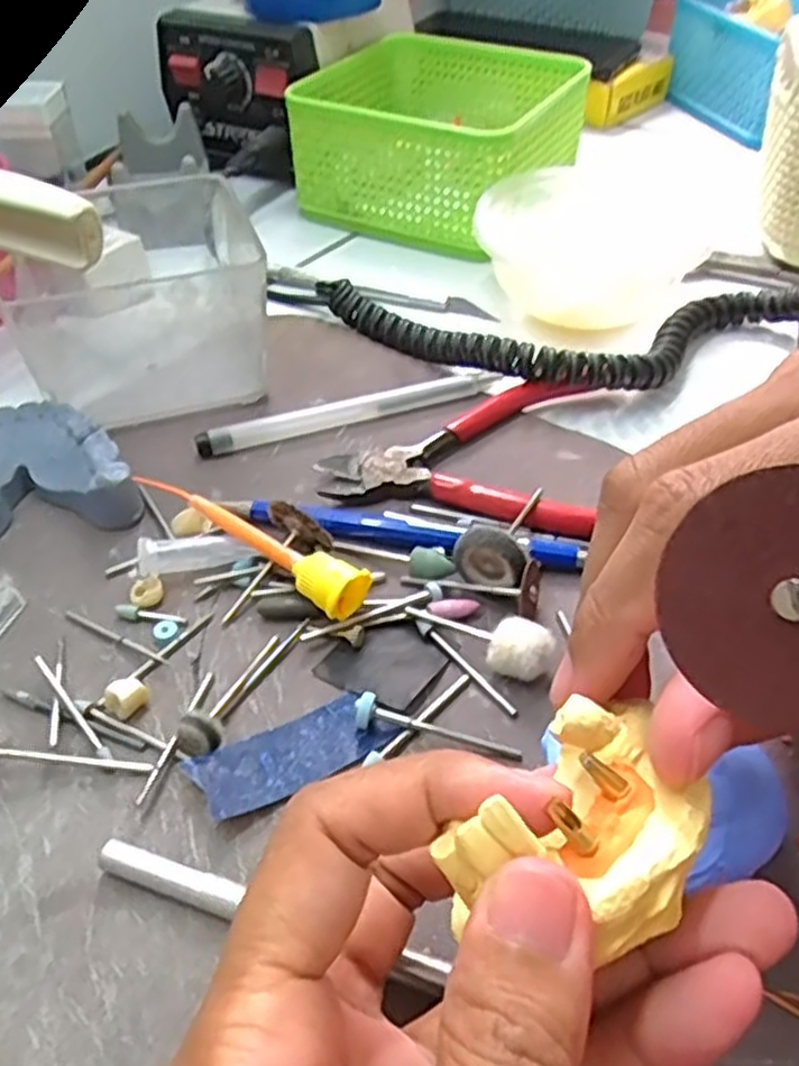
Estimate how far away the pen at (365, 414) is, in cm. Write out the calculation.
Opposite edges: (197, 447), (499, 377)
Actual span across the view ≈ 12.4 cm
Span in pixels = √((499 - 197)² + (447 - 377)²) = 310 px
Focal length ≈ 810 px
Distance = focal length × actual span / span in pixels = 810 × 12.4 / 310 = 32.4 cm
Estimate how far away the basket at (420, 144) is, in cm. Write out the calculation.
Opposite edges: (289, 133), (582, 133)
Actual span across the view ≈ 16.5 cm
Span in pixels = 582 - 289 = 293 px
Distance = focal length × actual span / span in pixels = 810 × 16.5 / 293 = 45.6 cm
